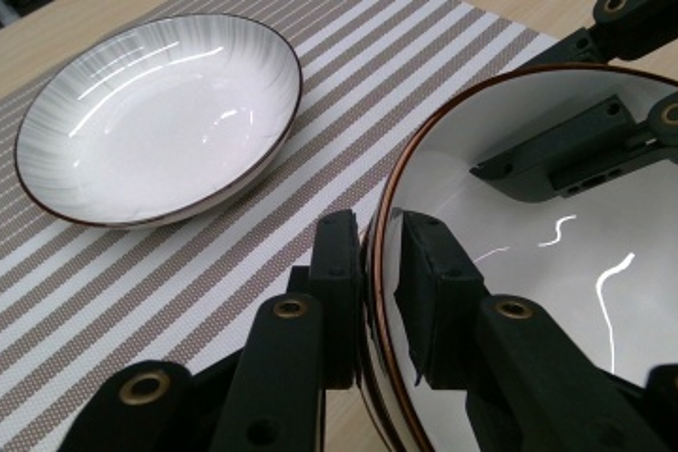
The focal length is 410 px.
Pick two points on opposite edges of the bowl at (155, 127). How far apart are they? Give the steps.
Actual span ~ 17.6 cm
Edge pixels: (21, 180), (298, 65)
Apparent span = sqrt((298 - 21)**2 + (180 - 65)**2) = 300 px
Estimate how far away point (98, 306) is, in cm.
22.2
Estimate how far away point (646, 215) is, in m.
0.147
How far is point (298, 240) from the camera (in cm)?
23.0
